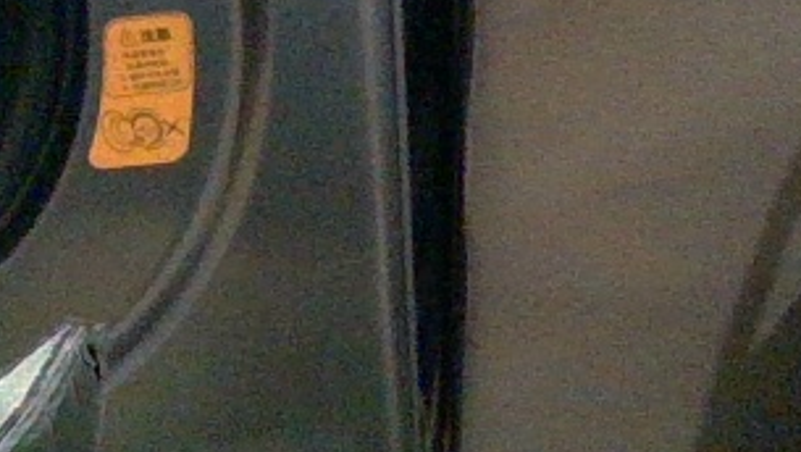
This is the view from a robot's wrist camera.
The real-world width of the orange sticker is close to 0.030 m.
